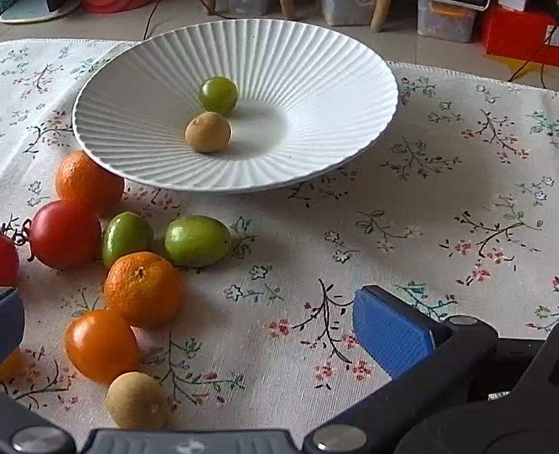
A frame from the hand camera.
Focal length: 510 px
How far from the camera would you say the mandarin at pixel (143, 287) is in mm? About 223 millimetres
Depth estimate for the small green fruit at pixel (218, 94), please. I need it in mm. About 335 millimetres
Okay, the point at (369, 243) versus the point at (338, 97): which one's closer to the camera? The point at (369, 243)
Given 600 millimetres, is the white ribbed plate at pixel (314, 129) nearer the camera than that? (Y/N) Y
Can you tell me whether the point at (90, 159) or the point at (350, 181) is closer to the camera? The point at (90, 159)
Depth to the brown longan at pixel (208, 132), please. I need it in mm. About 309 millimetres
